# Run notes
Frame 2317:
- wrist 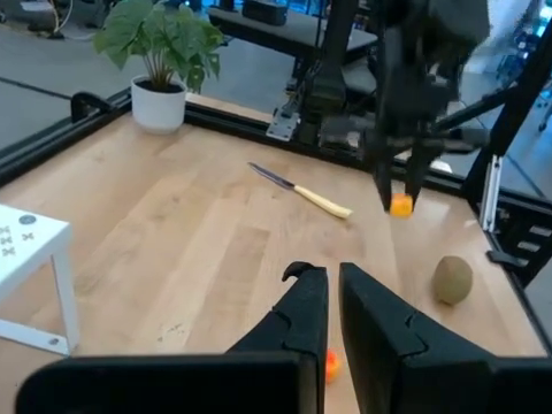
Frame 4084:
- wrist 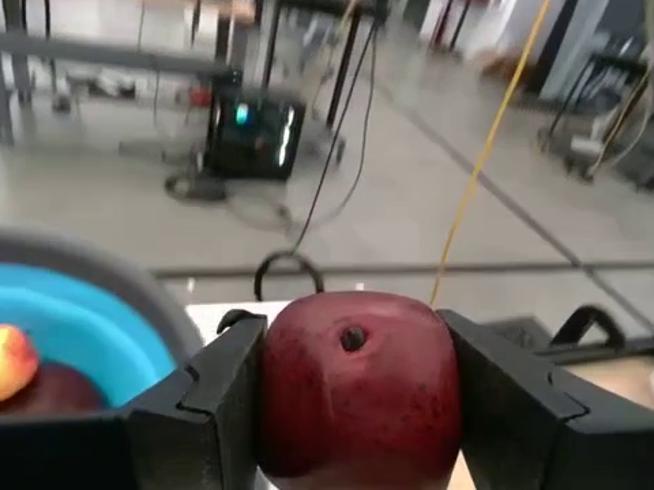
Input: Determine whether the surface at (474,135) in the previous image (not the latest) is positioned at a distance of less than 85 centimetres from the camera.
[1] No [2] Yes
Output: [2] Yes
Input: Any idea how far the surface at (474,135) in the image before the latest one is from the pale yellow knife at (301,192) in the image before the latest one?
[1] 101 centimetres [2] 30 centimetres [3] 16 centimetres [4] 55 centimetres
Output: [2] 30 centimetres
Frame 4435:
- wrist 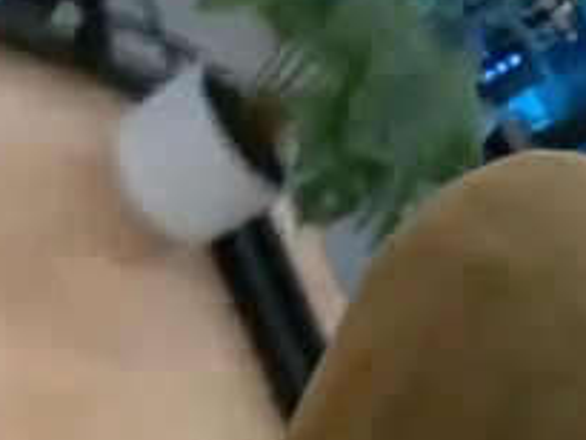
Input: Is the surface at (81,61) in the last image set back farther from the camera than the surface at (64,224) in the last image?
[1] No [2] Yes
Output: [2] Yes
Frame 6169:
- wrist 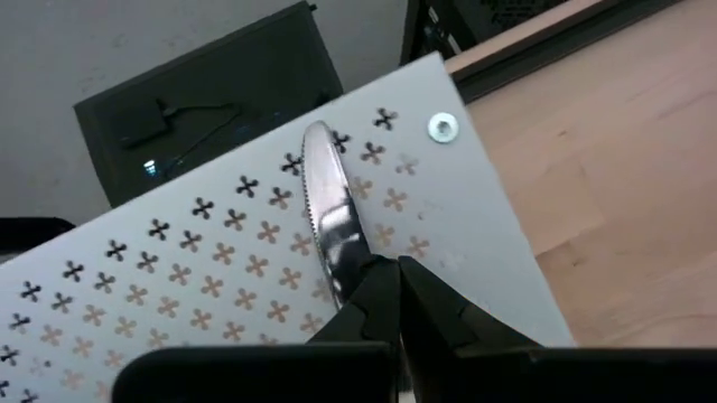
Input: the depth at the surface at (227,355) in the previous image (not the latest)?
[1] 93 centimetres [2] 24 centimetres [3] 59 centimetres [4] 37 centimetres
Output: [3] 59 centimetres
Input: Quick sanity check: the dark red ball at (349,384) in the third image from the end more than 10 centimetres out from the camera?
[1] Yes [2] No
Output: [2] No
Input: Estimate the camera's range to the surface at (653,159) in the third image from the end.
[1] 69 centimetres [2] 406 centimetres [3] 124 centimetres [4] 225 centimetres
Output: [2] 406 centimetres
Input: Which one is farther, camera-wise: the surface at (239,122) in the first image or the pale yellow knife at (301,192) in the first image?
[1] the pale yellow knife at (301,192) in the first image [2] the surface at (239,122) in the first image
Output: [2] the surface at (239,122) in the first image
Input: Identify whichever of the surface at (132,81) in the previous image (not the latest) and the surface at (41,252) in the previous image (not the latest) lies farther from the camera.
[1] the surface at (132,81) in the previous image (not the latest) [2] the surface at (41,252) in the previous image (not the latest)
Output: [1] the surface at (132,81) in the previous image (not the latest)
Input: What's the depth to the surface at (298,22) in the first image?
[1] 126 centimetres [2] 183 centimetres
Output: [1] 126 centimetres
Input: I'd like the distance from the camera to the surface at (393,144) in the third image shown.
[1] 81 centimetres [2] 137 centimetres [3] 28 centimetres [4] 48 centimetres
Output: [4] 48 centimetres
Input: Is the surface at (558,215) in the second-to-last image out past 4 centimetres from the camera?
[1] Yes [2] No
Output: [1] Yes
